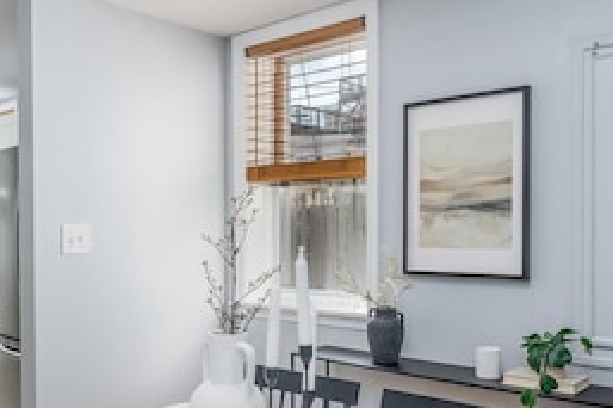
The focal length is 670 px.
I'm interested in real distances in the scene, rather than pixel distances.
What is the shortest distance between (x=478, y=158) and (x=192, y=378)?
176cm

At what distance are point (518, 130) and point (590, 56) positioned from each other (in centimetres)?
33

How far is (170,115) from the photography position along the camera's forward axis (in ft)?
10.6

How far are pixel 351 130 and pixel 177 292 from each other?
1.15 meters

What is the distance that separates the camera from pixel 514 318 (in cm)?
251

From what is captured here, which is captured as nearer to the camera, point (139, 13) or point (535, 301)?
point (535, 301)

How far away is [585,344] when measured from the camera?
2222 millimetres

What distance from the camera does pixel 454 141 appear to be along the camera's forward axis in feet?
8.75

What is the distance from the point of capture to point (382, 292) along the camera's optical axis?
279 centimetres

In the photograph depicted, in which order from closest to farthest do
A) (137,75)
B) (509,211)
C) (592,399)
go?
(592,399) < (509,211) < (137,75)

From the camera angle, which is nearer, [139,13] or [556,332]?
[556,332]

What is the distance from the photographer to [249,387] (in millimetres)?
1430

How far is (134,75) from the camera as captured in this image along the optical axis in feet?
10.1

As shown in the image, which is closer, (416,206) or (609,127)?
(609,127)

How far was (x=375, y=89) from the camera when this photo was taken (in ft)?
9.61

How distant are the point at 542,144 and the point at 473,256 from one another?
1.58ft

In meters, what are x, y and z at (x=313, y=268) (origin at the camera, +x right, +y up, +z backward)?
(0.03, -0.33, -3.34)

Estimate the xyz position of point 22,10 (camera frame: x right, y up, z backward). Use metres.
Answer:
(-1.18, 0.80, -2.76)

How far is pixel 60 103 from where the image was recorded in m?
2.76

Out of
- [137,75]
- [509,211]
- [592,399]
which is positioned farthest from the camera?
[137,75]

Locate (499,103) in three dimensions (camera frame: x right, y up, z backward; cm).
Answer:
(71, 37, -256)

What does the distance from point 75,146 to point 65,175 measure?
13 cm

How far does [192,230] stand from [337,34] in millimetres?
1175
